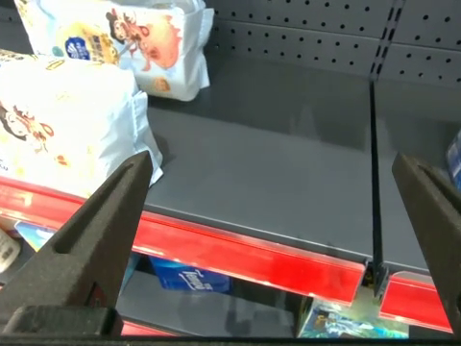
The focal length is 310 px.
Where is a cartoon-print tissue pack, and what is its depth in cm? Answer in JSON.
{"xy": [144, 35], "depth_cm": 34.1}
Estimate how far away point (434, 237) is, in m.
0.10
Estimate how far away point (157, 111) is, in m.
0.39
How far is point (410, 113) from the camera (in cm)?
39.5
